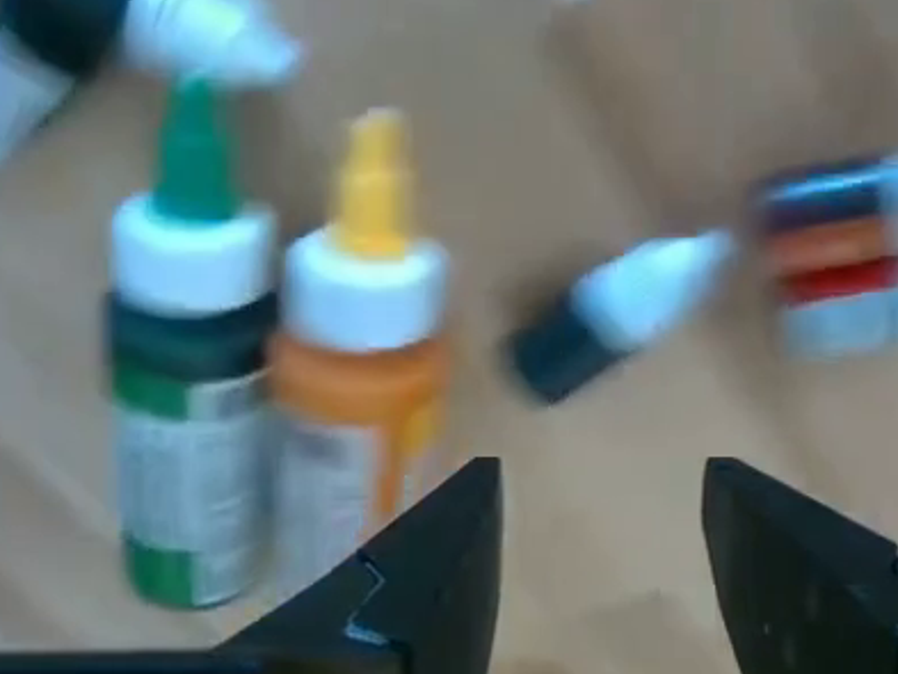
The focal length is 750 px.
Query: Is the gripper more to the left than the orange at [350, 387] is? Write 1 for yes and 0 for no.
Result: 0
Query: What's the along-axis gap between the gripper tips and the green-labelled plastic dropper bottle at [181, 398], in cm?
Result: 4.0 cm
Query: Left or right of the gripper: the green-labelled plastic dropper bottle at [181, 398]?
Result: left
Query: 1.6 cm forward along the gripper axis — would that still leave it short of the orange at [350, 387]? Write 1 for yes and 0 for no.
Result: 1
